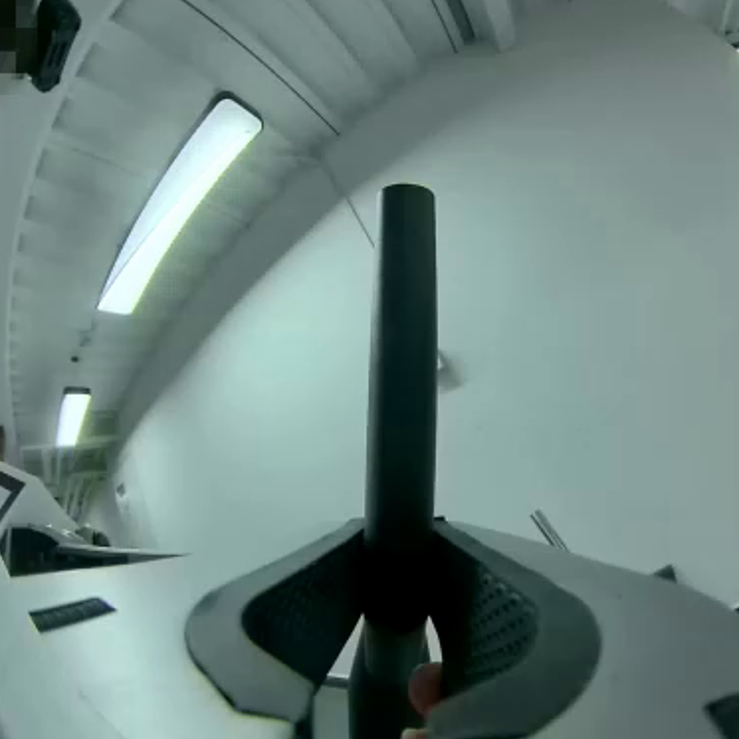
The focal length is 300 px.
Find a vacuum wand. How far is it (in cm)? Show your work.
Position in the image: (403, 357)
Edges: (368, 481), (433, 486)
Size in pixels = sqrt((433 - 368)^2 + (486 - 481)^2) = 65 px
Real size ≈ 2.0 cm
Depth = focal length * real size / size in pixels = 300 * 2.0 / 65 = 9.2 cm
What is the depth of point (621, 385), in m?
0.769
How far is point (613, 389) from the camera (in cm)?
77.8
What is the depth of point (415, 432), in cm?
8.9
